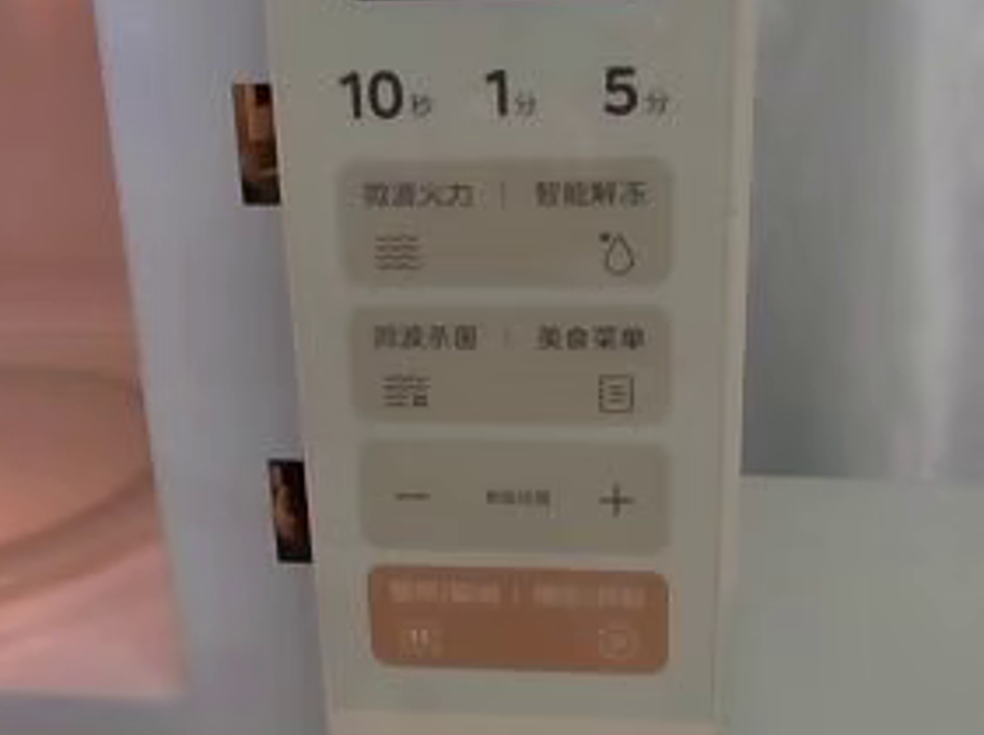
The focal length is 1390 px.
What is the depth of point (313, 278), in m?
0.251
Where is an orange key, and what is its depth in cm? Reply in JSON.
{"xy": [516, 617], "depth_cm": 27.2}
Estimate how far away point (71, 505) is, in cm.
41.3
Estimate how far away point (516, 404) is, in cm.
25.5
